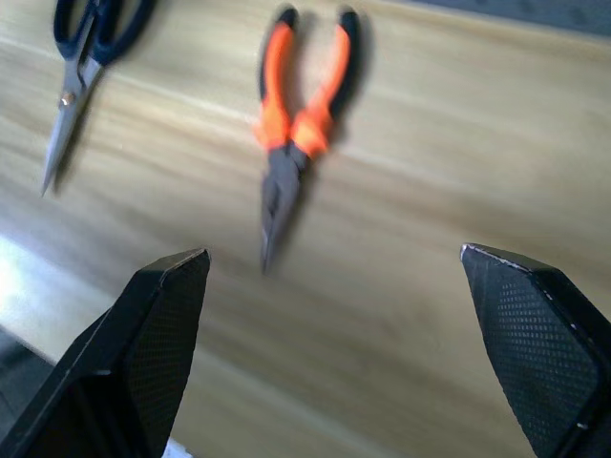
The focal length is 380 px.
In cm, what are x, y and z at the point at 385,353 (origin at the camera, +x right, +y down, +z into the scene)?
(4.0, 5.9, 17.9)

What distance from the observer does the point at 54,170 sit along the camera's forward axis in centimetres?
25.3

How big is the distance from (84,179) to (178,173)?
7.0 centimetres

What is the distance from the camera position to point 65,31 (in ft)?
0.910

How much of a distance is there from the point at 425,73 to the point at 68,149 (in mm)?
231

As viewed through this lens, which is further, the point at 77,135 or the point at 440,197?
the point at 77,135

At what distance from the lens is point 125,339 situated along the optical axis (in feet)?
0.201

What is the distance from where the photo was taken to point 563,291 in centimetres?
6.9

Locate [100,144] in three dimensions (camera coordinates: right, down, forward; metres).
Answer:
(-0.131, -0.056, 0.247)

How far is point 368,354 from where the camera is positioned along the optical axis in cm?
18.1

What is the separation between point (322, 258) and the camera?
0.194 metres

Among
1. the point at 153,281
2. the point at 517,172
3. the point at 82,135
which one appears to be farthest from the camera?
the point at 82,135

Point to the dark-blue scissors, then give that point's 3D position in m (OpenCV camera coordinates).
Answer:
(91, 38), at (-0.150, -0.137, 0.268)

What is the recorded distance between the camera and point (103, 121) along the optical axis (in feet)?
0.820

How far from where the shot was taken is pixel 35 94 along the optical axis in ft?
0.885

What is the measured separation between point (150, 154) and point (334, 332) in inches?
6.13

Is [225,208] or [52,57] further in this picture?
[52,57]

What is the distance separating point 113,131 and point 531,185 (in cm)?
24.6
